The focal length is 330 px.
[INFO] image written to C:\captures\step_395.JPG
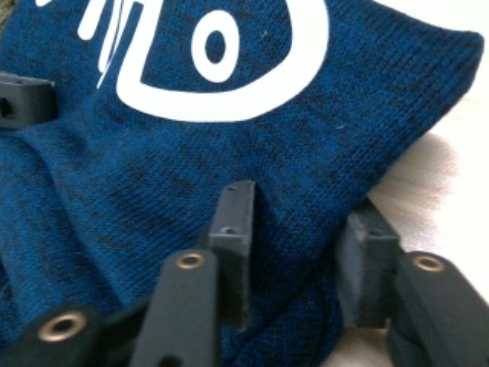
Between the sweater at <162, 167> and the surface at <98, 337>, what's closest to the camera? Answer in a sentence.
The surface at <98, 337> sits closer.
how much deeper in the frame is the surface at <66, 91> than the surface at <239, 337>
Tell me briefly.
9.1 centimetres, approximately.
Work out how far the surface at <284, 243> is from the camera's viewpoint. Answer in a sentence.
I'd say 7.9 centimetres.
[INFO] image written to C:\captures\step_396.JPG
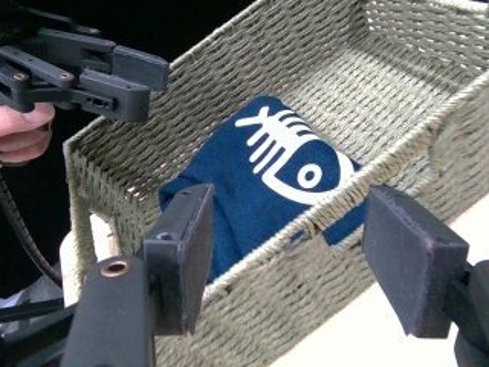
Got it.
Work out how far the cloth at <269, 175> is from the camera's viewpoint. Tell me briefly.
Looks like 28.8 centimetres.
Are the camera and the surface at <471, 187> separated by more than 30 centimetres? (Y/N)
N
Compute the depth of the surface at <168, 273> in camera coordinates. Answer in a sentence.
It's 7.2 centimetres away.
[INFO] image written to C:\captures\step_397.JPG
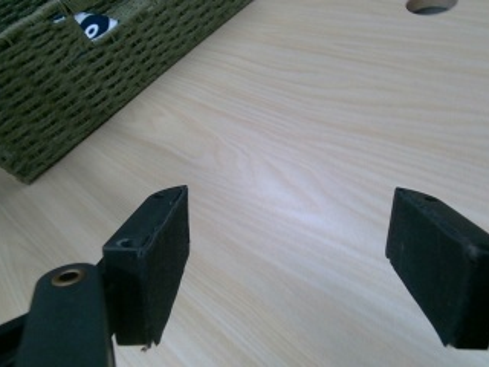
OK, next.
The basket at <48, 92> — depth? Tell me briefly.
Looks like 33.6 centimetres.
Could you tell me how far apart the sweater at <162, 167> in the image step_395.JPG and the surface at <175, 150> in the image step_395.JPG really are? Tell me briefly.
Around 0.8 centimetres, point to point.
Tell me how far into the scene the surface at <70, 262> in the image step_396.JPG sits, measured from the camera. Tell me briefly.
43.9 centimetres.
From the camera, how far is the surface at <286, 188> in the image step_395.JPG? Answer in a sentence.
The depth is 8.1 centimetres.
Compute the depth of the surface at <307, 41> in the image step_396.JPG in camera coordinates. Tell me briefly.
Roughly 40.6 centimetres from the viewpoint.
